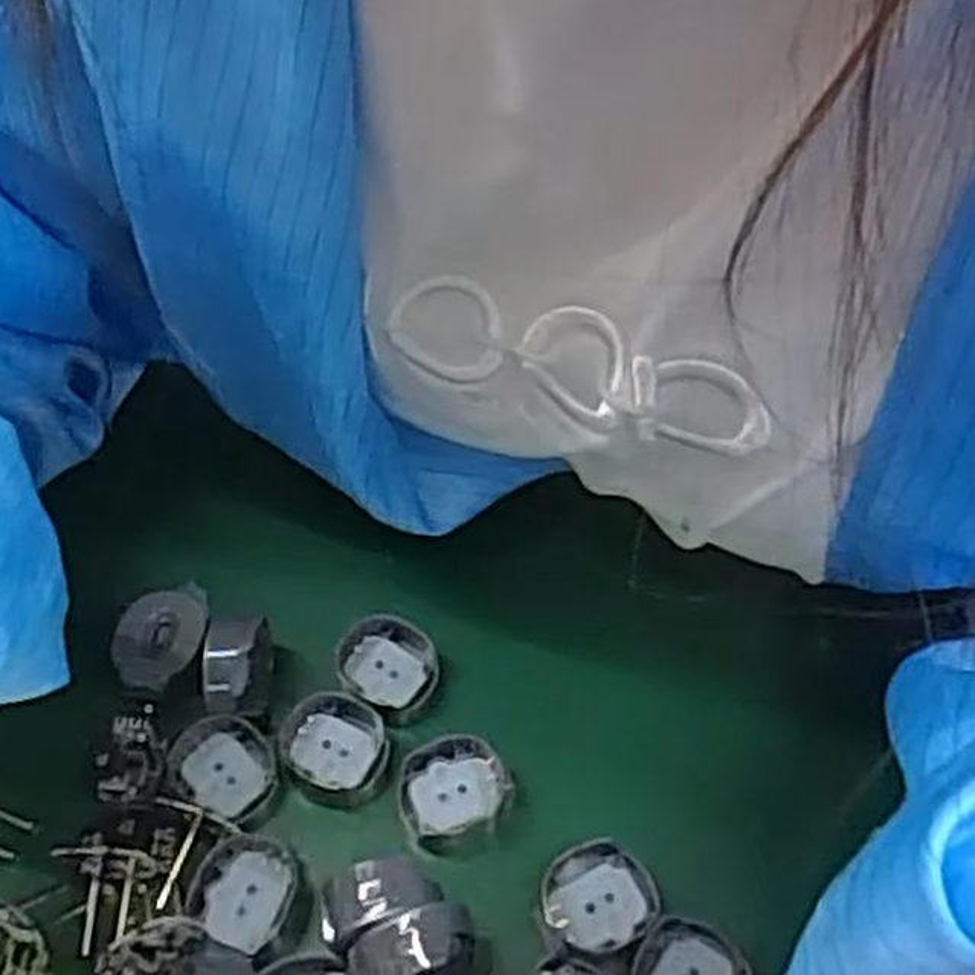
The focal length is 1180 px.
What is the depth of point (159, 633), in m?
0.328
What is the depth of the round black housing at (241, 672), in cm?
31.6
